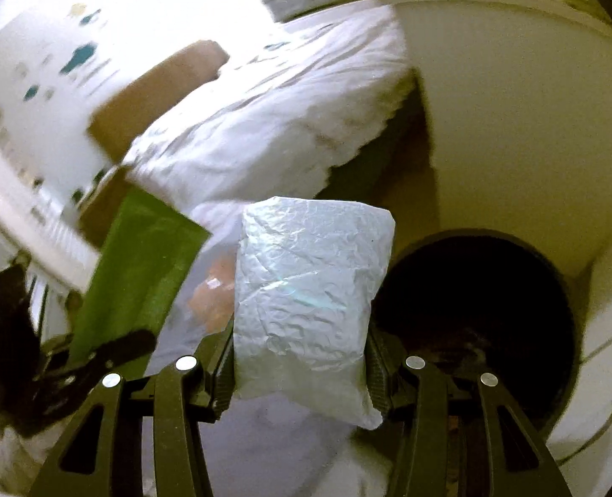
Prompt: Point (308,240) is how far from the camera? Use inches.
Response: The camera is 4.0 inches from point (308,240).

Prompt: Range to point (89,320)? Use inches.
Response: The depth is 5.0 inches.

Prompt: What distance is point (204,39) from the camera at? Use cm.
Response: Roughly 187.3 centimeters.

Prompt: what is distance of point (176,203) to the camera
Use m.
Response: 0.761 meters, roughly.

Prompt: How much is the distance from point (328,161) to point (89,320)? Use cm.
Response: It comes to 65.1 centimeters.

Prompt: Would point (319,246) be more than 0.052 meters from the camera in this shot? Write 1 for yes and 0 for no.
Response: 1

